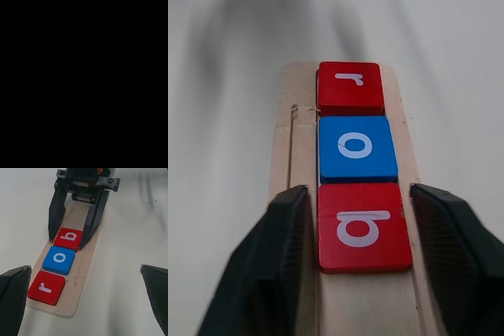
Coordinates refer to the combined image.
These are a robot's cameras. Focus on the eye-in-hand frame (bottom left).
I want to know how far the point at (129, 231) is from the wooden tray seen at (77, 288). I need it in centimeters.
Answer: roughly 11.2 centimeters
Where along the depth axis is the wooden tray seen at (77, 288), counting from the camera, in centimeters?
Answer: roughly 17.4 centimeters
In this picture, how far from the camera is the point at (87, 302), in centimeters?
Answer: roughly 16.8 centimeters
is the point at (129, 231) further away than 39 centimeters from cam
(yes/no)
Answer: no
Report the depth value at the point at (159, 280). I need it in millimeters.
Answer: roughly 85 millimeters
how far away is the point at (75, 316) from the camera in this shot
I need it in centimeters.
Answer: roughly 15.9 centimeters
